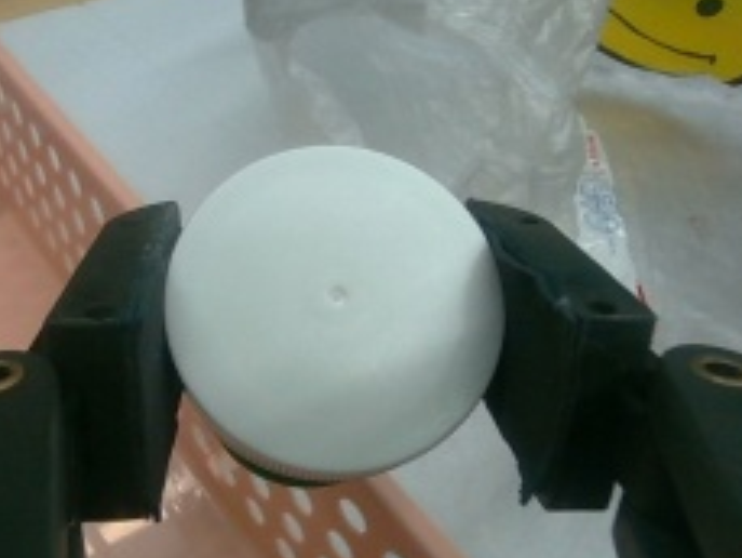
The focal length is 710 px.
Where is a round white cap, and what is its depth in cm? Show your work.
Pixel: (335, 309)
Edges: (333, 147), (333, 478)
Size in pixels = 478 - 147 = 331 px
Real size ≈ 3.9 cm
Depth = focal length × real size / size in pixels = 710 × 3.9 / 331 = 8.4 cm
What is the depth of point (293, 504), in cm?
18.1
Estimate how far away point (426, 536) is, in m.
0.140
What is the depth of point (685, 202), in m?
0.350
